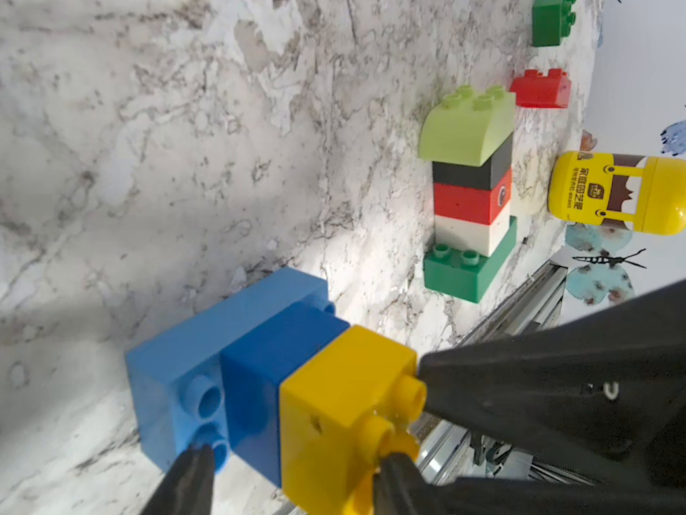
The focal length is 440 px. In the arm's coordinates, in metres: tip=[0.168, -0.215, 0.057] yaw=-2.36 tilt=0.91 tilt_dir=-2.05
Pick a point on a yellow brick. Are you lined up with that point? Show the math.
Yellow brick: pixel (351, 400)
Going straight down, the gripper lands at: (207, 416)
Offset right in the image ≈ 0.011 m
Offset up in the image ≈ 0.013 m
Image right, in the arm's axes = (cos(yaw), sin(yaw)) = (cos(-2.36), sin(-2.36)) = (-0.710, -0.704)
Image up, in the arm's axes = (-sin(yaw), cos(yaw)) = (0.704, -0.710)
Move = offset right × image right + offset up × image up = 0.011 × (-0.710, -0.704) + 0.013 × (0.704, -0.710) = (0.001, -0.017) m
New position = tip + move = (0.168, -0.215) + (0.001, -0.017) = (0.169, -0.232) m
Length of the move = √(0.001² + (-0.017)²) = 0.017 m
Lined up (within 0.02 m)? 0.017 < 0.02, so yes
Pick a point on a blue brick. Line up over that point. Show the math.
Blue brick: pixel (172, 364)
Going straight down, the gripper lands at: (207, 416)
Offset right in the image ≈ -0.004 m
Offset up in the image ≈ 0.013 m
Image right, in the arm's axes = (cos(yaw), sin(yaw)) = (cos(-2.36), sin(-2.36)) = (-0.710, -0.704)
Image up, in the arm's axes = (-sin(yaw), cos(yaw)) = (0.704, -0.710)
Move = offset right × image right + offset up × image up = -0.004 × (-0.710, -0.704) + 0.013 × (0.704, -0.710) = (0.012, -0.006) m
New position = tip + move = (0.168, -0.215) + (0.012, -0.006) = (0.180, -0.221) m
Length of the move = √(0.012² + (-0.006)²) = 0.013 m
Lined up before moving (within 0.02 m)? 0.013 < 0.02, so yes
